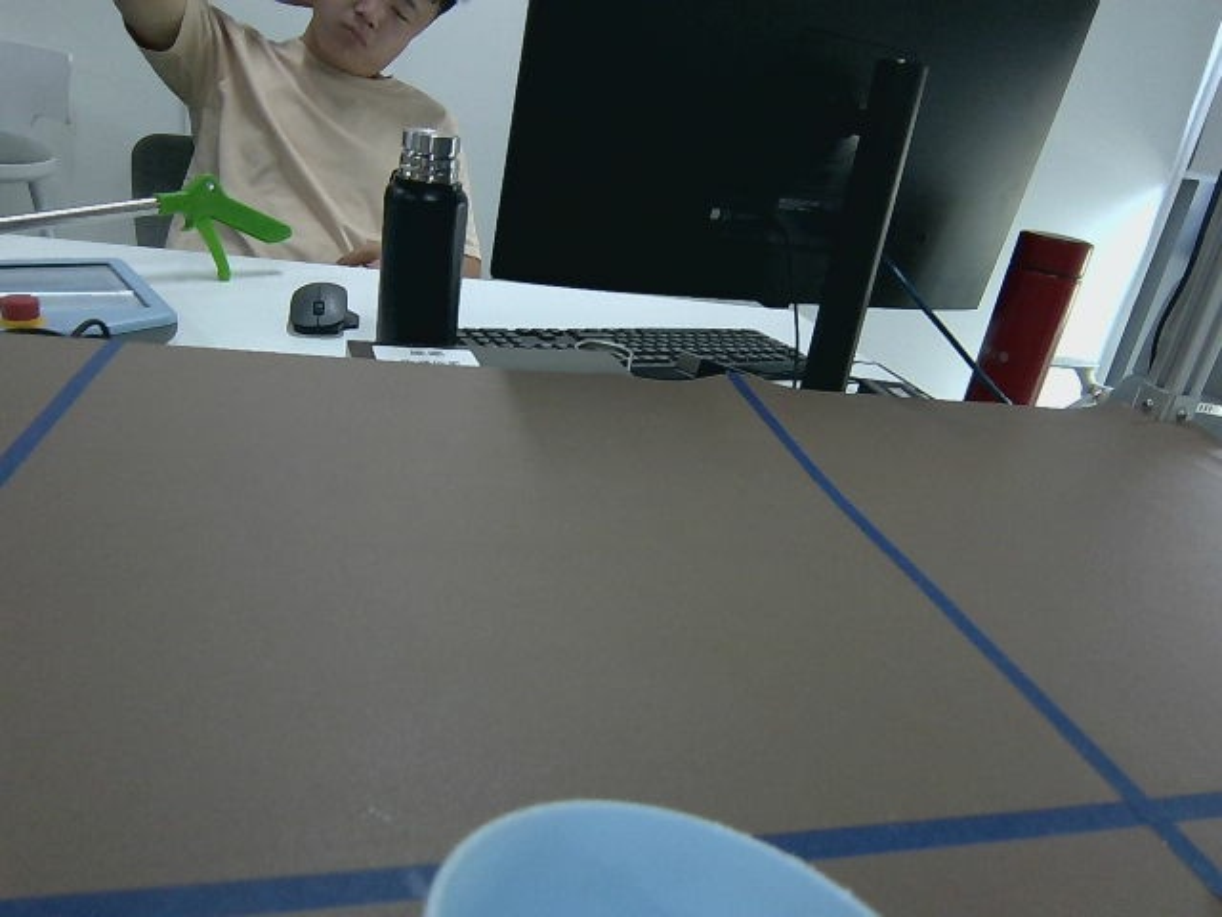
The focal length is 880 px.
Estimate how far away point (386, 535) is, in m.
0.376
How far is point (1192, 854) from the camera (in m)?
0.275
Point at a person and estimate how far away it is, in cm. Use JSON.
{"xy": [327, 115], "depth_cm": 142.0}
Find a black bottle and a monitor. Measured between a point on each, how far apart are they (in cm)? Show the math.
Black bottle: at (424, 241), depth ≈ 73.1 cm
Monitor: at (785, 136), depth ≈ 70.8 cm
Offset across the image ≈ 30.5 cm
Depth offset = 73.1 − 70.8 = 2.3 cm
Straight-line distance = √(offset across the image² + depth offset²) = √(30.5² + 2.3²) = 30.6 cm
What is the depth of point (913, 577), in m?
0.414
